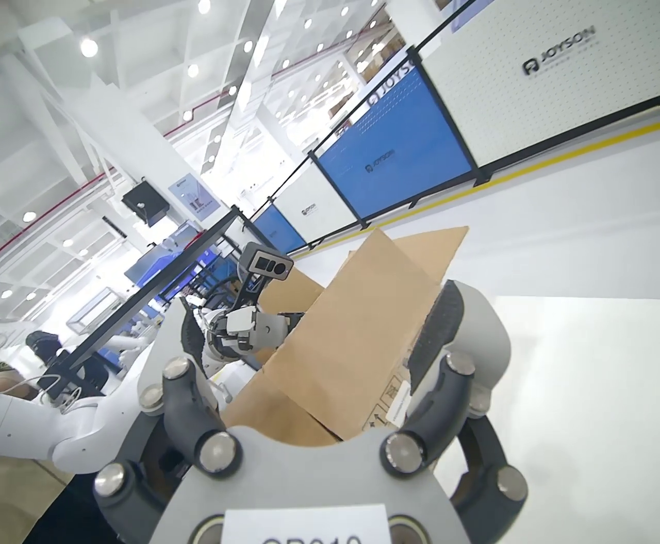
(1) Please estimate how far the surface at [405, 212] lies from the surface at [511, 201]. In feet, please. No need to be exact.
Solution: It's about 4 feet.
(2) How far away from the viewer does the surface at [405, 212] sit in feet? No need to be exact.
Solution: I'd estimate 10 feet.
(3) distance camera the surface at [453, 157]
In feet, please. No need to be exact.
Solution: About 7 feet.
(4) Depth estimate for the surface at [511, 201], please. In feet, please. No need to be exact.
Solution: Roughly 5 feet.
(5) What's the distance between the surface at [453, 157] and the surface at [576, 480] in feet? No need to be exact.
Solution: approx 8 feet
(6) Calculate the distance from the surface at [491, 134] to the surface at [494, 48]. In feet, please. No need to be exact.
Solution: They're about 2 feet apart.
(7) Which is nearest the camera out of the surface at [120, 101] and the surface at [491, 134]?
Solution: Should be the surface at [491, 134].
